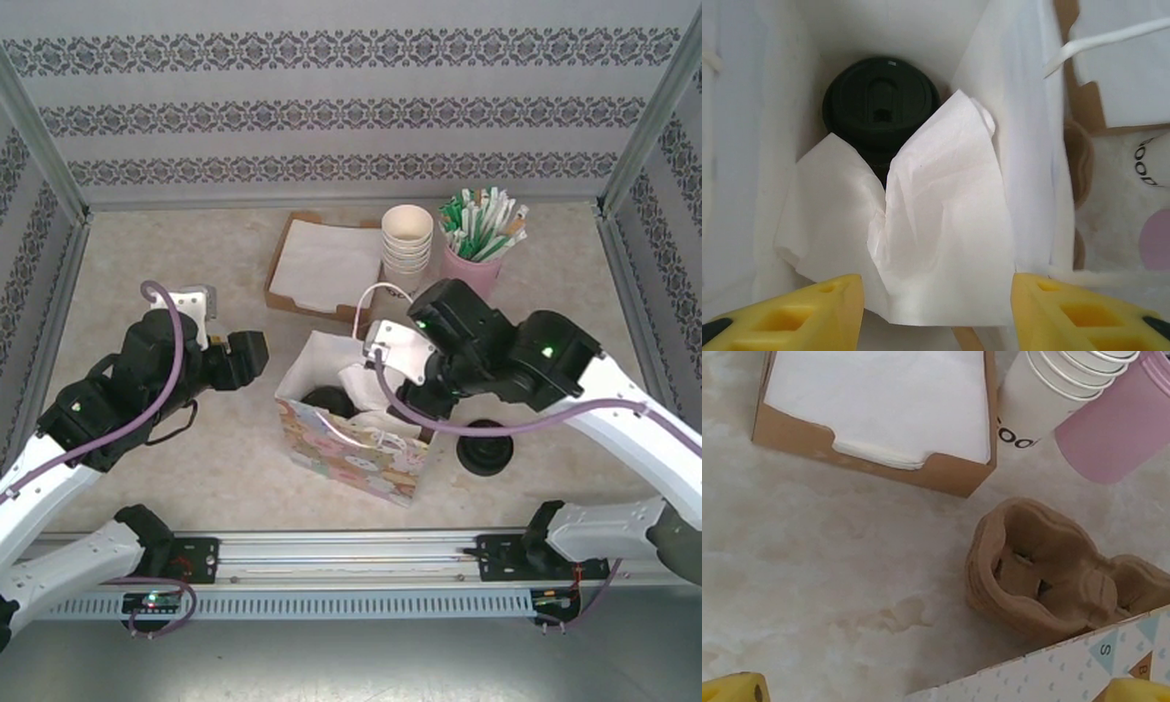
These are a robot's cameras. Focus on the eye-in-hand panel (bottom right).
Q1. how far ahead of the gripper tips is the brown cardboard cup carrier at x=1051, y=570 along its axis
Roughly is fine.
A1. 0.29 meters ahead.

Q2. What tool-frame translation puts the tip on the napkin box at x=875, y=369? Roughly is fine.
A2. 0.06 meters to the left, 0.01 meters up and 0.38 meters forward in the hand's frame.

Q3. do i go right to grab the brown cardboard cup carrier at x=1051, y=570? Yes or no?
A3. Yes

